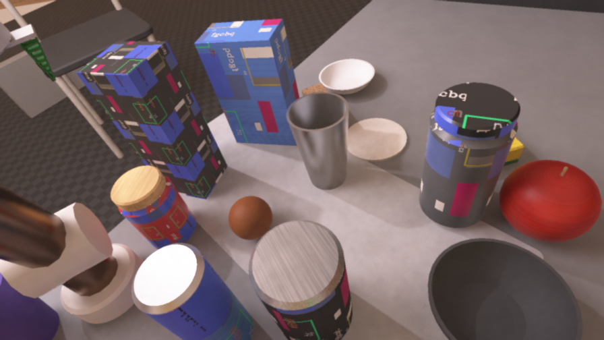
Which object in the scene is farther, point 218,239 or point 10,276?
point 218,239

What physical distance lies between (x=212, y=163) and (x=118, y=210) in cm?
107.4

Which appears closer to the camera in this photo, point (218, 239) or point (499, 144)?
point (499, 144)

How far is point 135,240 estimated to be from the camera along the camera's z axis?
0.43 metres

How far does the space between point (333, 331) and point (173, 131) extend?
0.884ft

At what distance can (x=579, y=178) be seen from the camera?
29.6cm

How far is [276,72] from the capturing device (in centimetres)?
40.8

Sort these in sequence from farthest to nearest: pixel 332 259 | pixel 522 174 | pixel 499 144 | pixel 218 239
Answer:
1. pixel 218 239
2. pixel 522 174
3. pixel 499 144
4. pixel 332 259

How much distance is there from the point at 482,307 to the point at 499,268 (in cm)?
4.0

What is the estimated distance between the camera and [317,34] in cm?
206.4

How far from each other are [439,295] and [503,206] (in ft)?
0.37

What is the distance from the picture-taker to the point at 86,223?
12.61 inches

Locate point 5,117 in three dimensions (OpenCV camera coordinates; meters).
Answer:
(-1.814, -0.320, 2.030)

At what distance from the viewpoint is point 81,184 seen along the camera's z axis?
1.48 metres

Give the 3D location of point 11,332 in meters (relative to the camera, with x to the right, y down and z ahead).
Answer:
(-0.275, 0.154, 0.314)

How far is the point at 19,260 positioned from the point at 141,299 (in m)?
0.13

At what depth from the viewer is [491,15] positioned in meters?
0.66

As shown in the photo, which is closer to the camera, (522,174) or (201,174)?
(522,174)

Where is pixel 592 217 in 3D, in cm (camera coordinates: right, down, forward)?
(25.5, 4.2, 29.1)

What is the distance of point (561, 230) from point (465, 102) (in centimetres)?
14.5

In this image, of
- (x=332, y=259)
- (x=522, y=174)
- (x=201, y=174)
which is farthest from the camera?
(x=201, y=174)

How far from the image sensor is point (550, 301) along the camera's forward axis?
0.28 meters

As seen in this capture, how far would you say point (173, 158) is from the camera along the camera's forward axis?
40.3 centimetres
